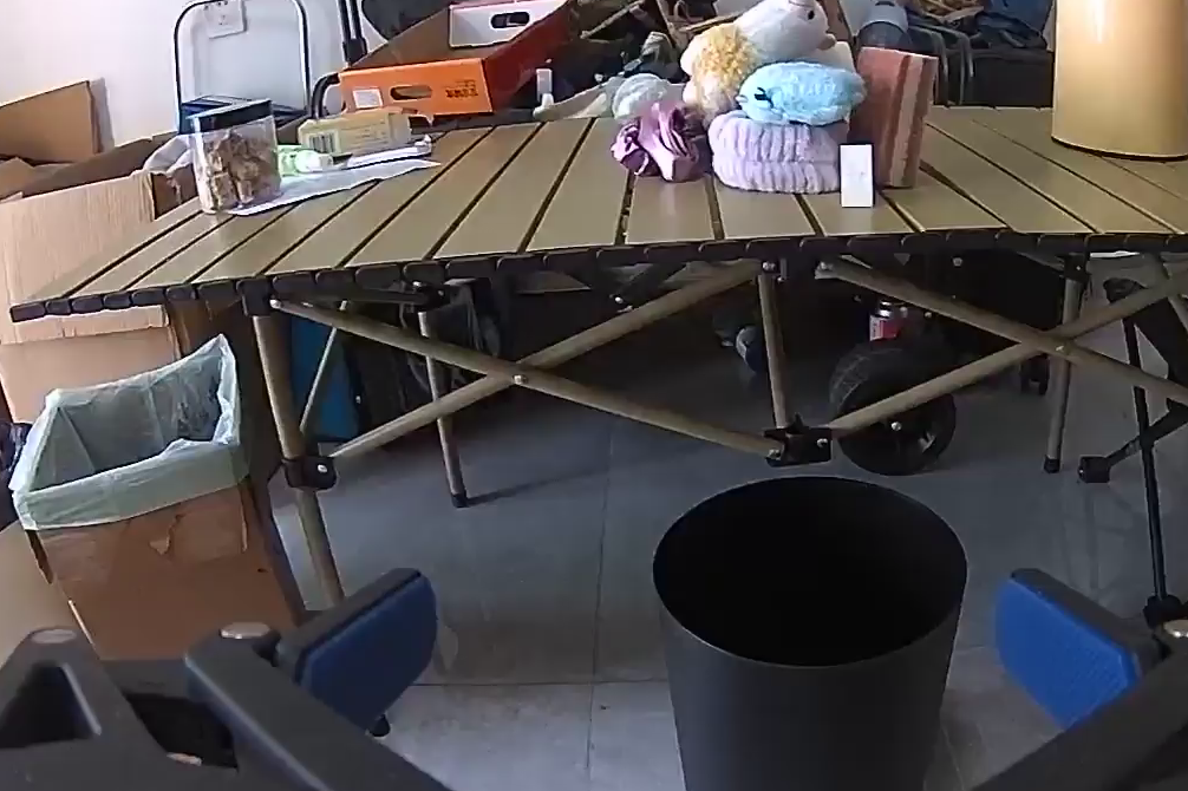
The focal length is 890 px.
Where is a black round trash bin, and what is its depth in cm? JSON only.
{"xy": [810, 635], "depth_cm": 73.3}
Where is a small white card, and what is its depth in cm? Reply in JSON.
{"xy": [857, 177], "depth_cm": 58.5}
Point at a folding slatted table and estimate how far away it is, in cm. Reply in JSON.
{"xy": [1079, 210], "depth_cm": 57.0}
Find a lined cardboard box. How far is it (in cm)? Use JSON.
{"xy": [135, 482], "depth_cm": 60.2}
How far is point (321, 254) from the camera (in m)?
0.554
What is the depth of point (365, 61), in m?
1.107
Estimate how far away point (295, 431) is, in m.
0.655
